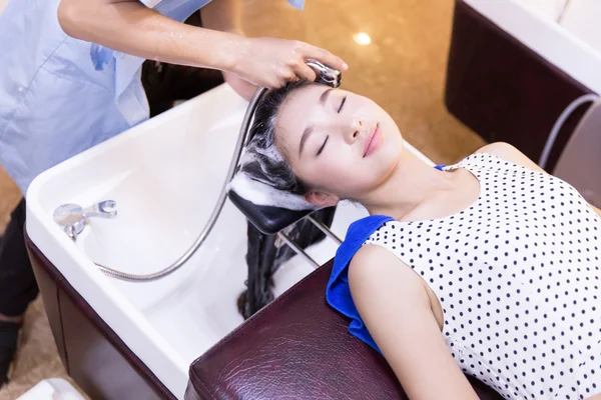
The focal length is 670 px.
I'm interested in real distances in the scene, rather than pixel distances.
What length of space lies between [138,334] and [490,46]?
1.38 meters

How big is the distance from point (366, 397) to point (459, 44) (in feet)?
4.61

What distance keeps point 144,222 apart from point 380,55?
148 centimetres

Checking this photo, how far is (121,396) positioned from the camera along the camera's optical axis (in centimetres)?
146

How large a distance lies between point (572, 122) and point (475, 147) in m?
0.58

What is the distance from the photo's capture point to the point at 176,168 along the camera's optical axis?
1590 mm

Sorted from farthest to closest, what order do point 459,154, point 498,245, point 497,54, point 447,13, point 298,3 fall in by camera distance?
point 447,13
point 459,154
point 497,54
point 298,3
point 498,245

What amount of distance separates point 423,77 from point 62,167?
1.67 metres

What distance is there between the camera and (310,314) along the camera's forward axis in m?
1.19

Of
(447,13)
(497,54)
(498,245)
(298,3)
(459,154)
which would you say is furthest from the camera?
(447,13)

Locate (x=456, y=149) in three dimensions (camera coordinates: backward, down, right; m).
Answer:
(-2.44, -0.18, 0.56)

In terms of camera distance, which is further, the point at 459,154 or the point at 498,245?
the point at 459,154

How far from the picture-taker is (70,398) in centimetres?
165

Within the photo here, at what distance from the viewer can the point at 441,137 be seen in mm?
2473

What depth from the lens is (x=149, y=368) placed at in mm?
1249

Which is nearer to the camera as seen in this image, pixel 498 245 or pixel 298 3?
pixel 498 245

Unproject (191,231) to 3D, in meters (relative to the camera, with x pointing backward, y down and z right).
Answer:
(-1.67, 0.08, -0.27)

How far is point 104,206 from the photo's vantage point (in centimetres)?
136

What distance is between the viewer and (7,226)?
1.67 metres

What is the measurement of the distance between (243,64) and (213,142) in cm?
48

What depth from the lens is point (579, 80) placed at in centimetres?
182

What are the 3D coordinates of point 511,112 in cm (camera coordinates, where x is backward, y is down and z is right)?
(-209, -27, 65)

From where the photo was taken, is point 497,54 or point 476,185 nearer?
point 476,185
